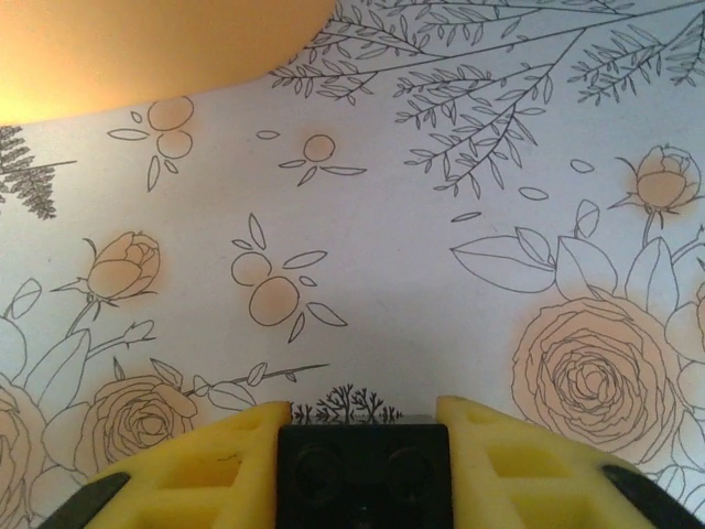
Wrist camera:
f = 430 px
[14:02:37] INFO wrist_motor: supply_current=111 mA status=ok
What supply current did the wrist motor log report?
111 mA
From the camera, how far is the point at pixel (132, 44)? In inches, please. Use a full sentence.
From the lens, the point at pixel (132, 44) is about 3.5 inches away.
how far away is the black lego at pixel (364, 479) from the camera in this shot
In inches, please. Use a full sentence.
The z-distance from the camera to the black lego at pixel (364, 479) is 3.0 inches.
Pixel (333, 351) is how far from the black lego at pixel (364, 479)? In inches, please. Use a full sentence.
The actual distance between the black lego at pixel (364, 479) and pixel (333, 351) is close to 1.2 inches.
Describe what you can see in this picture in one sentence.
Yellow gripper fingers with a black block between them are above a pale surface printed with line-drawn flowers and leaves, with part of a smooth orange object at the top left.
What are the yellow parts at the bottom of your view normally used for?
They are gripper fingers, used for grasping and holding objects.
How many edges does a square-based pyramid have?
Eight edges
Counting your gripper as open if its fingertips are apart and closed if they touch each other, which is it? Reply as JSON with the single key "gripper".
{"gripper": "open"}
